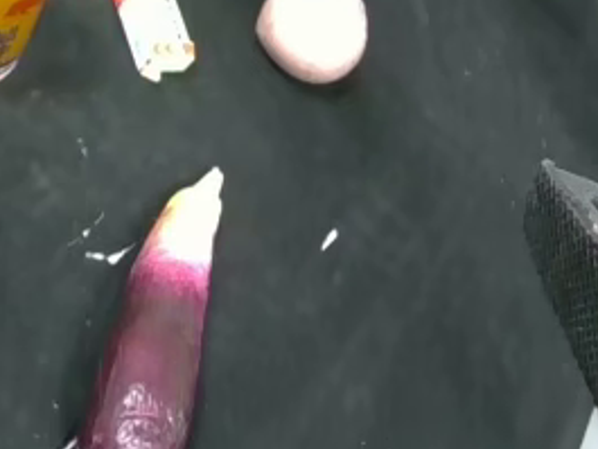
(1) does the point at (461, 152) exceed 24 centimeters in distance from the camera
A: Yes B: No
Solution: A
(2) Less than 30 centimeters between the lens and the point at (242, 34)?
A: Yes B: No
Solution: B
(3) Tell me the distance between the point at (371, 420) and the point at (242, 34).
A: 10.5 centimeters B: 22.9 centimeters
Solution: B
(4) The point at (80, 425) and the point at (441, 23): how much farther off is the second one?
A: 26.7 centimeters B: 50.4 centimeters
Solution: A
(5) Distance of the point at (371, 420) from camera < 20 centimeters?
A: No B: Yes
Solution: A
(6) What's the distance to the point at (461, 129) from the camera position?
A: 51.6 centimeters B: 89.0 centimeters
Solution: A
(7) What's the depth to the point at (563, 386)?
A: 101.6 centimeters B: 69.1 centimeters C: 47.0 centimeters
Solution: C
